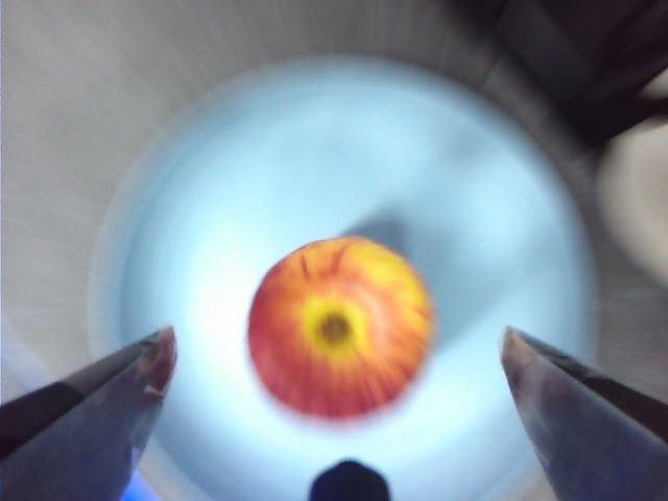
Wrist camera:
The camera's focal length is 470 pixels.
1. Depth estimate for point <10, 358>, please.
About 228 millimetres.
2. Need depth of point <74, 120> from the camera.
About 220 millimetres.
3. Taking depth into account, what's the distance between the apple at <340, 325> and the blue plate at <313, 158>?
About 91 millimetres.
4. The apple at <340, 325> closer than the blue plate at <313, 158>? Reply YES or NO.
YES.
5. i need the depth for point <311, 190>
About 213 millimetres.
6. How much distance separates the camera from point <483, 64>?
About 209 millimetres.
